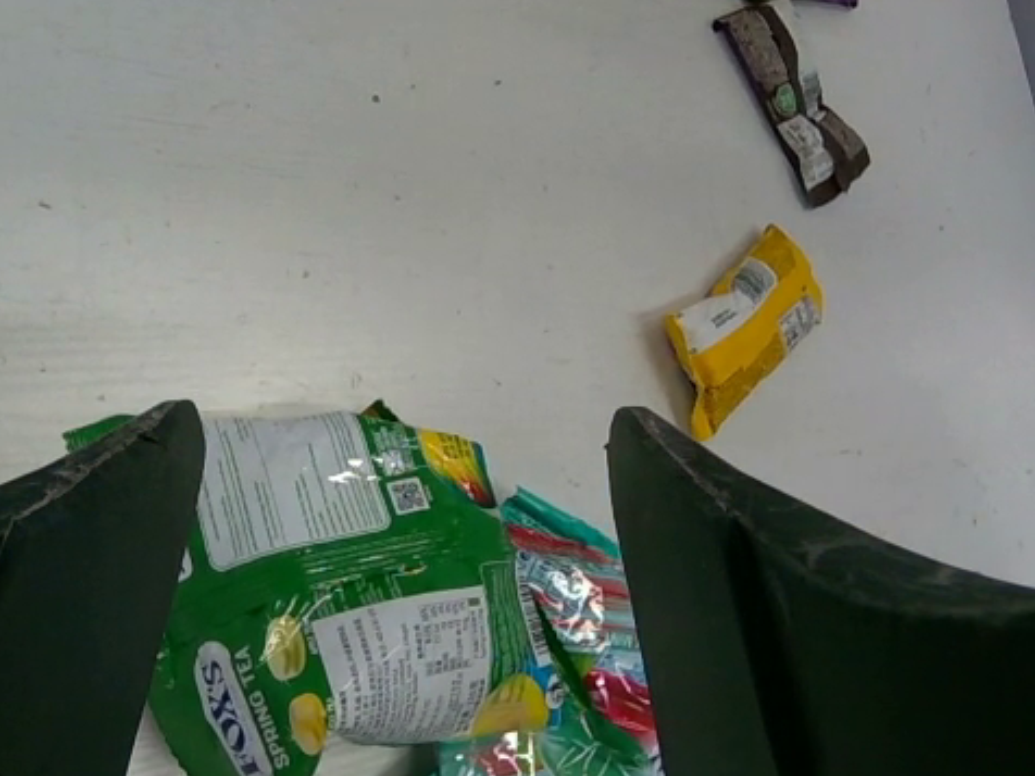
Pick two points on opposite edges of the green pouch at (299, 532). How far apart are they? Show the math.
Physical span ≈ 10.6 cm
Opposite edges: (262, 416), (369, 744)
Span in the image = √((369 - 262)² + (744 - 416)²) = 345 px
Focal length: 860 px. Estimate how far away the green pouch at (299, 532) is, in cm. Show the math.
Distance from the camera = focal length · physical span / span in the image = 860 · 10.6 / 345 = 26.4 cm
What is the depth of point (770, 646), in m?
0.078
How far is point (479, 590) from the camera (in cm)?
27.3
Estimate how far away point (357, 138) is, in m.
0.354
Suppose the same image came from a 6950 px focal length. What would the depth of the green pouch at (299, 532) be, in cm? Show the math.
Distance from the camera = focal length · physical span / span in the image = 6950 · 10.6 / 345 = 213.5 cm
